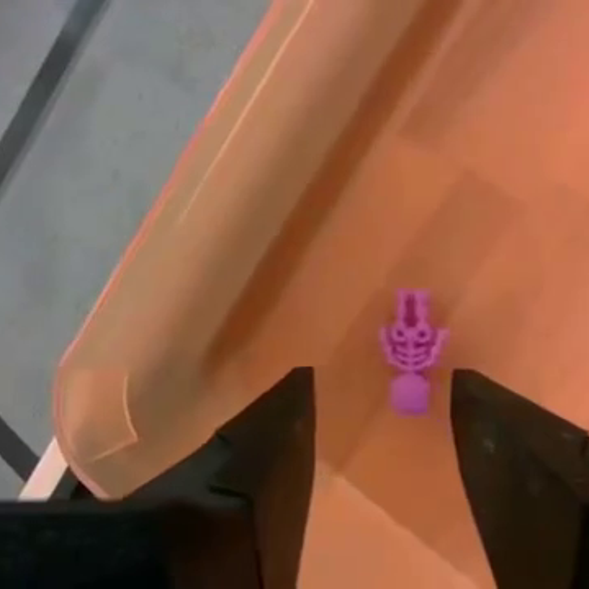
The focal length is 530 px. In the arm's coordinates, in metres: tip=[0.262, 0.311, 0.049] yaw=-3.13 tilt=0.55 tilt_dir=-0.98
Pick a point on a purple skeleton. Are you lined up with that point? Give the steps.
Purple skeleton: at (409, 341)
Going straight down, the gripper lands at: (420, 382)
Gap right in the picture: about -0.003 m
Gap up in the picture: about 0.011 m
Picture right, in the arm's axes = (cos(yaw), sin(yaw)) = (cos(-3.13), sin(-3.13)) = (-1.000, -0.012)
Picture up, in the arm's axes = (-sin(yaw), cos(yaw)) = (0.012, -1.000)
Move = gap right * picture right + gap up * picture up = -0.003 * (-1.000, -0.012) + 0.011 * (0.012, -1.000) = (0.003, -0.011) m
Goal = tip + move = (0.262, 0.311) + (0.003, -0.011) = (0.265, 0.300) m
Distance to move = sqrt(0.003^2 + (-0.011)^2) = 0.011 m
Lined up (within 0.02 m)? 0.011 < 0.02, so yes
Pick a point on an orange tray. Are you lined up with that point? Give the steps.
Orange tray: at (555, 161)
Going straight down, the gripper lands at: (420, 382)
Gap right in the picture: about 0.038 m
Gap up in the picture: about 0.062 m
Picture right, in the arm's axes = (cos(yaw), sin(yaw)) = (cos(-3.13), sin(-3.13)) = (-1.000, -0.012)
Picture up, in the arm's axes = (-sin(yaw), cos(yaw)) = (0.012, -1.000)
Move = gap right * picture right + gap up * picture up = 0.038 * (-1.000, -0.012) + 0.062 * (0.012, -1.000) = (-0.037, -0.062) m
Goal = tip + move = (0.262, 0.311) + (-0.037, -0.062) = (0.225, 0.249) m
Distance to move = sqrt((-0.037)^2 + (-0.062)^2) = 0.072 m
Lined up (within 0.02 m)? 0.072 >= 0.02, so no
